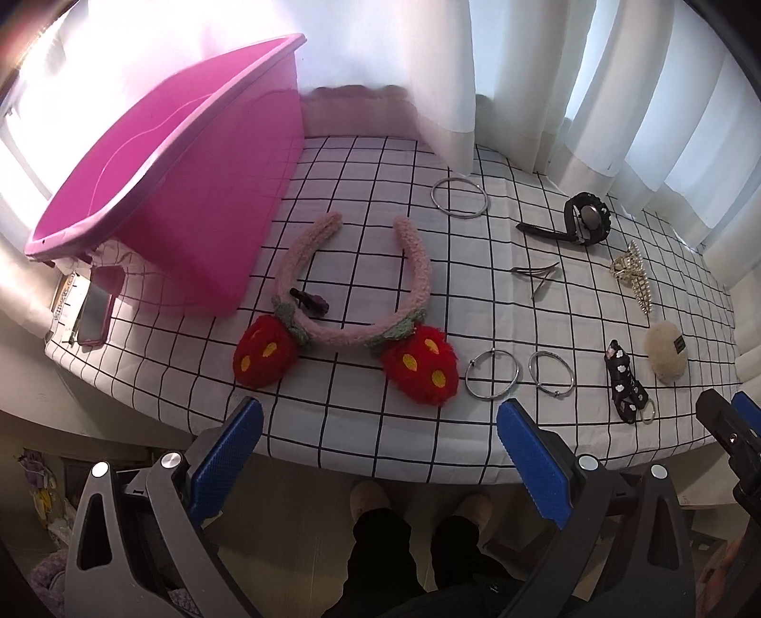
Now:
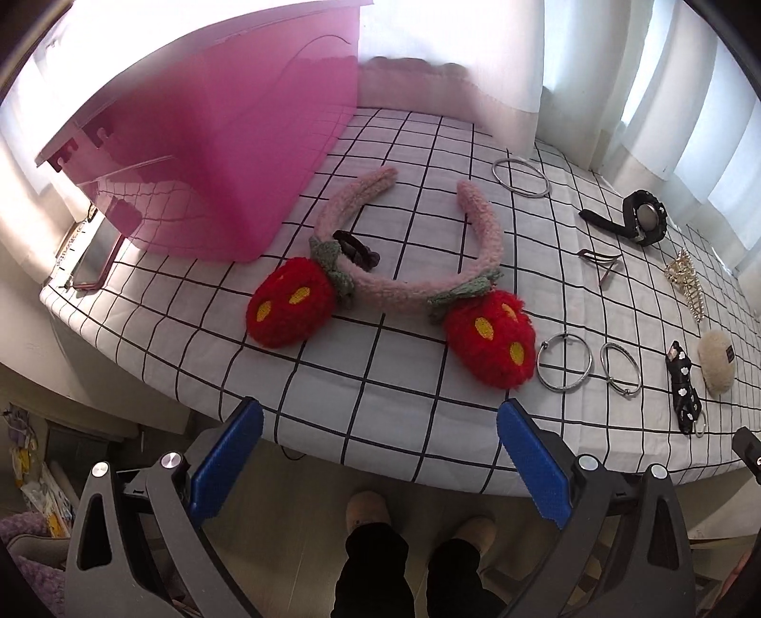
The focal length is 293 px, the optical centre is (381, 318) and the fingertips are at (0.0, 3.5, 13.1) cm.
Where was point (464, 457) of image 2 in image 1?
[408, 457]
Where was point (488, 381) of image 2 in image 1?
[419, 400]
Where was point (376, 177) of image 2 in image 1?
[322, 226]
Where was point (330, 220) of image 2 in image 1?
[286, 277]
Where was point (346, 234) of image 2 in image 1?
[299, 291]
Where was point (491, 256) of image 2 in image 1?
[417, 297]
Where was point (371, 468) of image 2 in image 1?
[340, 469]
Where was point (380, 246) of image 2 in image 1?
[330, 291]
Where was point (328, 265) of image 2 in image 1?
[288, 322]
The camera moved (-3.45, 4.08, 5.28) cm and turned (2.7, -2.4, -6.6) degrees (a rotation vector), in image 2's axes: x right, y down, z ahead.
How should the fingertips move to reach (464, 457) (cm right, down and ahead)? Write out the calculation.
Match in image 1: (408, 457)
Lens distortion: too large to triangulate
Depth: about 16.2 cm
Right of the camera: about 5.2 cm
Down from the camera: about 8.7 cm
From the fingertips = (right, down, depth) - fingertips = (5.2, 8.7, 16.2) - (0.0, 3.5, 13.1) = (5.2, 5.2, 3.1) cm
Between the fingers? no
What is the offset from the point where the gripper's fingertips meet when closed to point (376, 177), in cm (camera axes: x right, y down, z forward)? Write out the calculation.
Match in image 1: (322, 226)
Lens distortion: too large to triangulate
Depth: about 24.6 cm
Right of the camera: about -0.4 cm
Down from the camera: about -12.9 cm
From the fingertips = (right, down, depth) - fingertips = (-0.4, -12.9, 24.6) - (0.0, 3.5, 13.1) = (-0.4, -16.4, 11.5) cm
Between the fingers? no
